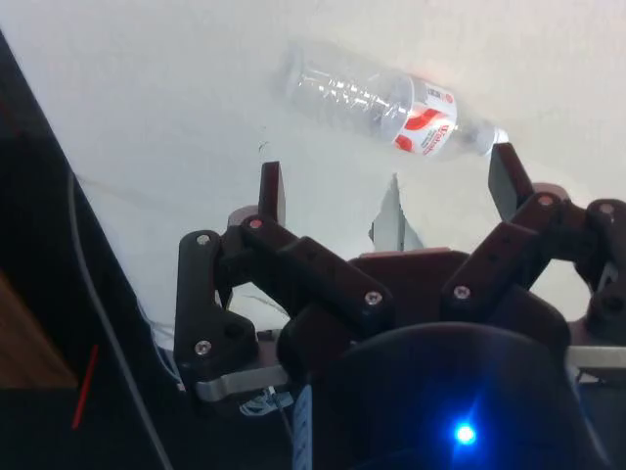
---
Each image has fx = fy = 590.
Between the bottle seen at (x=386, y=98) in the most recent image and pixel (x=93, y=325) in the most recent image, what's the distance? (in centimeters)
87.3 cm
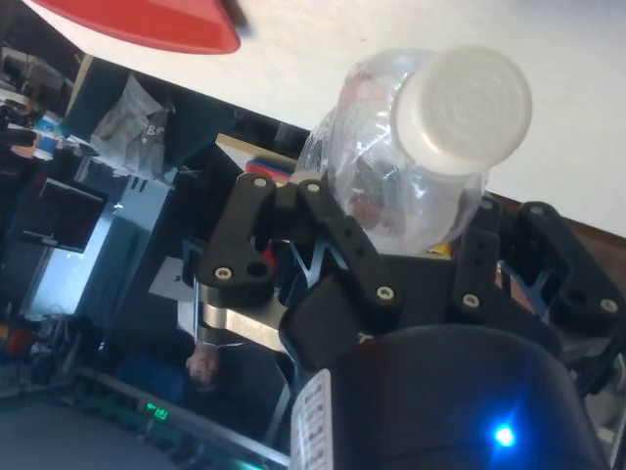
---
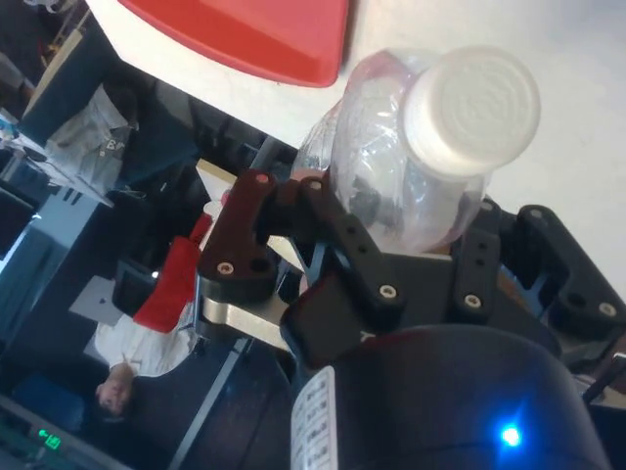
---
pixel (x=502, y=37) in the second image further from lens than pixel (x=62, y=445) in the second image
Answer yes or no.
No
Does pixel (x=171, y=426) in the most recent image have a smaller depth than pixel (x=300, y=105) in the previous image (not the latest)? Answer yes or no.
No
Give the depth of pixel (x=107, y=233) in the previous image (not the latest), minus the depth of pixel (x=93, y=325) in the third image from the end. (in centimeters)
365.8 cm
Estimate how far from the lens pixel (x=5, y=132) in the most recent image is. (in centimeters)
206.5 cm
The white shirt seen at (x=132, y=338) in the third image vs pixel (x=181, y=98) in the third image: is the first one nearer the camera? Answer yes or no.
No
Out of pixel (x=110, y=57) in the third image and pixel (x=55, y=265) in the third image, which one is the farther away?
Pixel (x=55, y=265) in the third image
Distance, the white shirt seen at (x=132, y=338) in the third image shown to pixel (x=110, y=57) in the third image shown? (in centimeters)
162.2 cm
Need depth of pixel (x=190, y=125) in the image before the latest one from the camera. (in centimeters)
216.6 cm
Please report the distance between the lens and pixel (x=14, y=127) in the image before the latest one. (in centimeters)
211.9 cm
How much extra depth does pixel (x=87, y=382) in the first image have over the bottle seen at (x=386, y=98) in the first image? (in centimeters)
59.7 cm
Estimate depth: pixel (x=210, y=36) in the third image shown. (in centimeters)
50.3 cm
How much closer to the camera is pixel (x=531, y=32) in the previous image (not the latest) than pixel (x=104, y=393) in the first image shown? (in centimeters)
82.5 cm
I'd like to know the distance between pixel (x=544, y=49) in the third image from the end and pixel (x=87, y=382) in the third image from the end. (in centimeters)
98.7 cm
